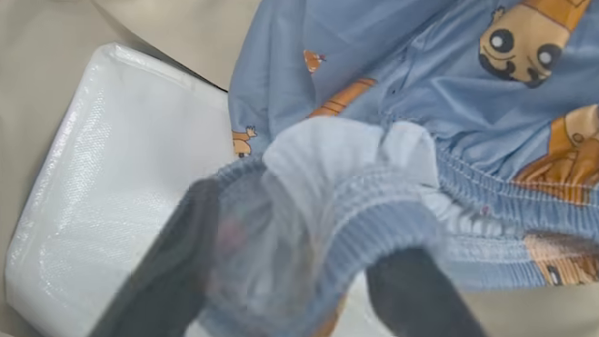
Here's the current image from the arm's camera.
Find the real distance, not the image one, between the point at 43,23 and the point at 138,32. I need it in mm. The actual distance between the point at 43,23 and the point at 138,32 is close to 49 millimetres.
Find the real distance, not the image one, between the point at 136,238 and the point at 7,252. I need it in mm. The actual distance between the point at 136,238 and the point at 7,252 is close to 66 millimetres.
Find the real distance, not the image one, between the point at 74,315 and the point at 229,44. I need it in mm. The actual distance between the point at 74,315 and the point at 229,44 is close to 171 millimetres.
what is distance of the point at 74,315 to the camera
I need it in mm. The depth of the point at 74,315 is 239 millimetres.
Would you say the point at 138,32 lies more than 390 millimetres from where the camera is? no
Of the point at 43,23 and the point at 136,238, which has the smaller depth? Checking the point at 43,23 against the point at 136,238, the one with less depth is the point at 43,23.
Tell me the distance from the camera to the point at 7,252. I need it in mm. Along the camera's viewing axis, the point at 7,252 is 238 millimetres out.
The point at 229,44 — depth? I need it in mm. The depth at the point at 229,44 is 254 millimetres.
